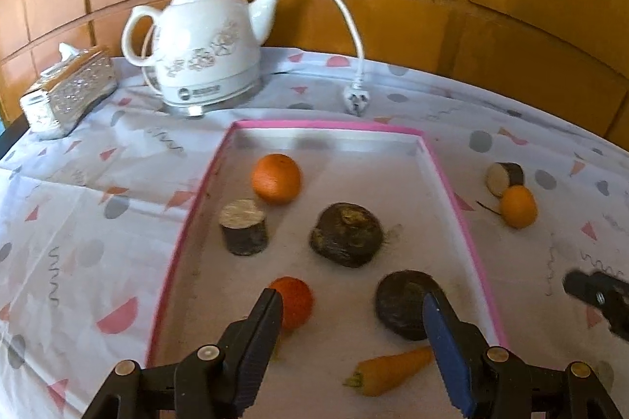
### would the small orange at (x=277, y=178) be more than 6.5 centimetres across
no

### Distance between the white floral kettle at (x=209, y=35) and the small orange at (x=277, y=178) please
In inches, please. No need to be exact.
9 inches

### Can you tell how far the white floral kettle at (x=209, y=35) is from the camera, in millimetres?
269 millimetres.

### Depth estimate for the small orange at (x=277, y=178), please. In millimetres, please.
Roughly 211 millimetres from the viewpoint.

